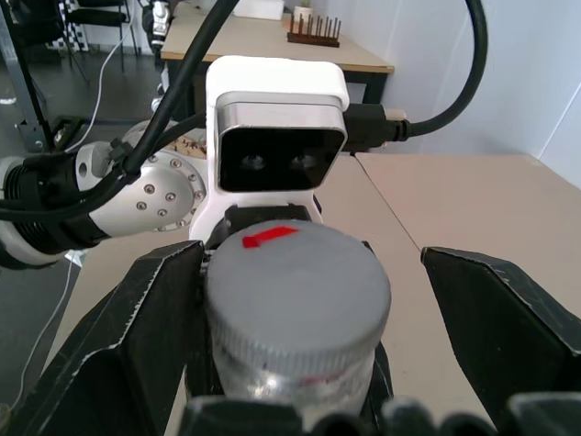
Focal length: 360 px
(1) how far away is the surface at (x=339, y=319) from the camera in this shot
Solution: 3.1 inches
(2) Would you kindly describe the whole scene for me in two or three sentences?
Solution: A clear jar with a grey lid bearing a red mark sits between black gripper fingers, in front of a white device with a dark glossy front. Part of a white and black robot arm and several black cables are visible around it. Behind are light wood-coloured tables, a rack of upright pegs, dark chairs and a pale wall.
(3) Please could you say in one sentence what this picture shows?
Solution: It shows a close view of a grey-lidded clear jar between a robot's black gripper fingers, with robot equipment and tables behind it.
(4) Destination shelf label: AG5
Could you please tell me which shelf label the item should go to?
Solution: Shelf AG5
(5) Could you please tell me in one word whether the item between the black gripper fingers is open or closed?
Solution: Closed
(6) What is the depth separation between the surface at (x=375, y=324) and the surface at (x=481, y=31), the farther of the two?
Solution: 2.4 inches
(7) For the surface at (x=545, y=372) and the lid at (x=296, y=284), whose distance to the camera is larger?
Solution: The lid at (x=296, y=284)
